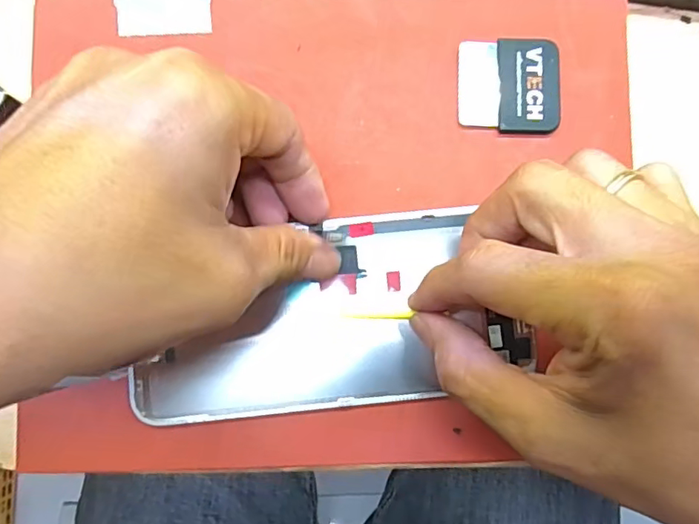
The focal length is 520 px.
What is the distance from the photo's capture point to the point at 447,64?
8.73 inches

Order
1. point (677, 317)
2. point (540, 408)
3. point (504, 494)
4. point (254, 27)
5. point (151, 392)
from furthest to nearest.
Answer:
1. point (504, 494)
2. point (254, 27)
3. point (151, 392)
4. point (540, 408)
5. point (677, 317)

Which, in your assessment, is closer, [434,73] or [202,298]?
[202,298]

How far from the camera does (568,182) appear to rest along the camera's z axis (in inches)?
6.07

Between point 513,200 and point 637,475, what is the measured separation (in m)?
0.09

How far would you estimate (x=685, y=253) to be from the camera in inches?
5.17

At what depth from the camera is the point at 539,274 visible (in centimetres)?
13.8

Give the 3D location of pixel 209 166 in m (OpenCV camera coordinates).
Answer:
(-0.034, -0.023, 0.136)

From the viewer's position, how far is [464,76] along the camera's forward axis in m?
0.22

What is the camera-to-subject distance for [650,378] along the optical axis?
0.12 meters

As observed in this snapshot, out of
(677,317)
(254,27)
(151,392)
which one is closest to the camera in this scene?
(677,317)

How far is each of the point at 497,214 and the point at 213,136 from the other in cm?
9.2

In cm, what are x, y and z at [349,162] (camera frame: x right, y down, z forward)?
(0.1, -4.0, 21.9)

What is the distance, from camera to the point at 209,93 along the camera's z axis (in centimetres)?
13.3

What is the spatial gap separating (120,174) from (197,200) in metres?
0.02

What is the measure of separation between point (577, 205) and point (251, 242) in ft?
0.32

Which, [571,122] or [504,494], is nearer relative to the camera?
[571,122]

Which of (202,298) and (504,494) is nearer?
(202,298)

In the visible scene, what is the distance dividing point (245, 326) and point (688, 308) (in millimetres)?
157

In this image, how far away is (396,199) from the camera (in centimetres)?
21.6

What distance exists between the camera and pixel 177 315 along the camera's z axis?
0.443 ft

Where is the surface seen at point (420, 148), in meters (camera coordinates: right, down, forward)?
(0.030, -0.047, 0.219)
